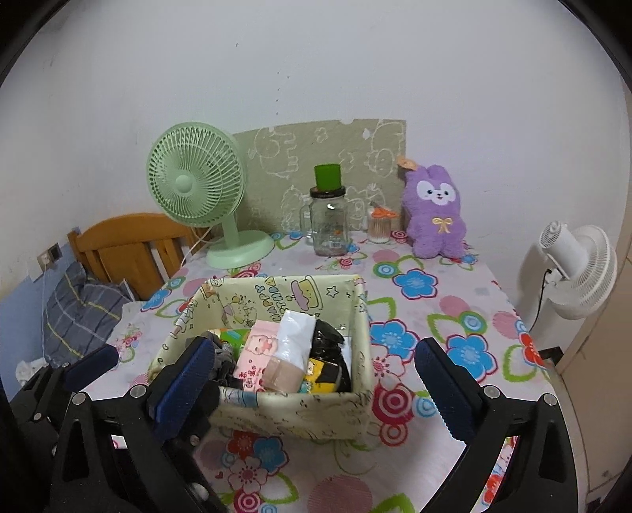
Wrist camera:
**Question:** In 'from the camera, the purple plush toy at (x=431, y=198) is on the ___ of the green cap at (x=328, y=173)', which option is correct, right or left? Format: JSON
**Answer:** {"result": "right"}

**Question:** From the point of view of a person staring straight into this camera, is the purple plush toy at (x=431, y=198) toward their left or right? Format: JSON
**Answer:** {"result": "left"}

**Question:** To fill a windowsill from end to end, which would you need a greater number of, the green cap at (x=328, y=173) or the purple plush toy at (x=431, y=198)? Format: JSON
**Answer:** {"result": "the green cap"}

